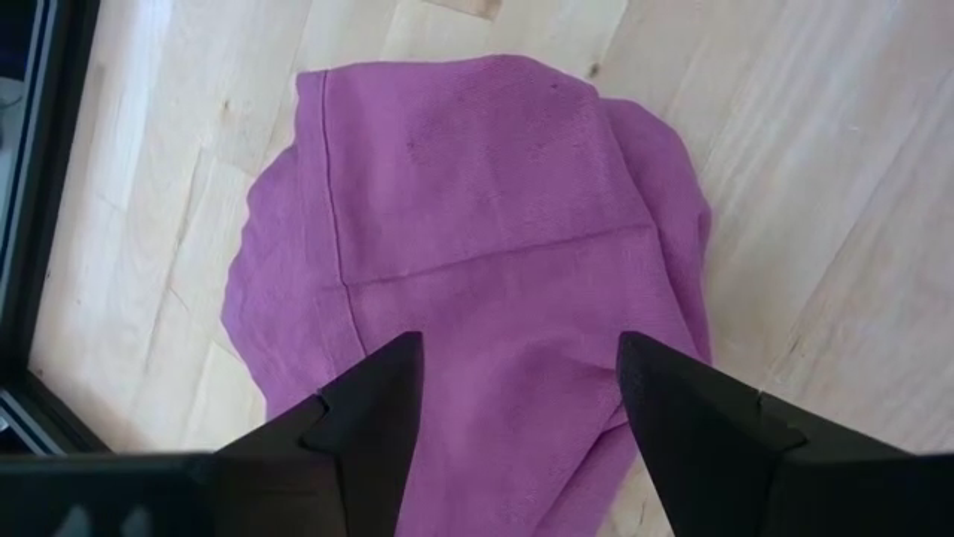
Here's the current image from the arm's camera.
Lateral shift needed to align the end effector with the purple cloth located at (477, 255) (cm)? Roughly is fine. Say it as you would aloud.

left by one centimetre

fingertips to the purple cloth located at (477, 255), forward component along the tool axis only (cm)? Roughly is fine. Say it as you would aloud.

six centimetres

